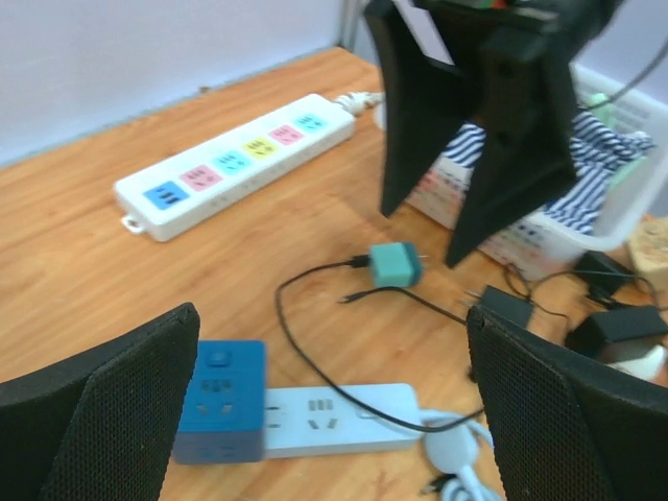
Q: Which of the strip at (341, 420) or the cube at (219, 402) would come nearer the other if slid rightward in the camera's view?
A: the cube
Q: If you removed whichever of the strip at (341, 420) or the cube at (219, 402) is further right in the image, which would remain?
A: the cube
